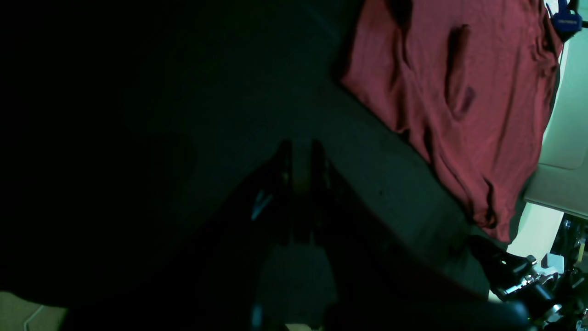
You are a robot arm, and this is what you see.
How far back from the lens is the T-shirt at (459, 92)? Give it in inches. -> 12.7 inches
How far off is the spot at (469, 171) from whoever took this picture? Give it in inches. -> 16.0 inches
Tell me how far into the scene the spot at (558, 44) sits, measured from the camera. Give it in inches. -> 19.2 inches
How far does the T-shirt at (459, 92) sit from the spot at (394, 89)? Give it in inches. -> 5.0 inches
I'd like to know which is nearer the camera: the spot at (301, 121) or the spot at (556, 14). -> the spot at (301, 121)
